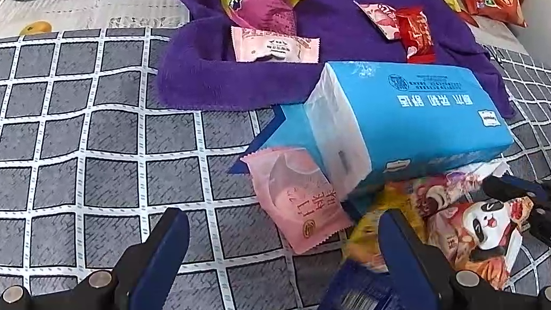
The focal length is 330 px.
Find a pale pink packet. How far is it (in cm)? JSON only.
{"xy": [294, 192], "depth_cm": 19.8}
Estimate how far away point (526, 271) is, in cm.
20.5
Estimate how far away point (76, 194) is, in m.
0.175
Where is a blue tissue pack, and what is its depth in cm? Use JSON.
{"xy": [383, 122], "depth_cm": 19.8}
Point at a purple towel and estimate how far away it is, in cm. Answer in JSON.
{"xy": [200, 74], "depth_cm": 22.4}
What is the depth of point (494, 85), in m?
0.312
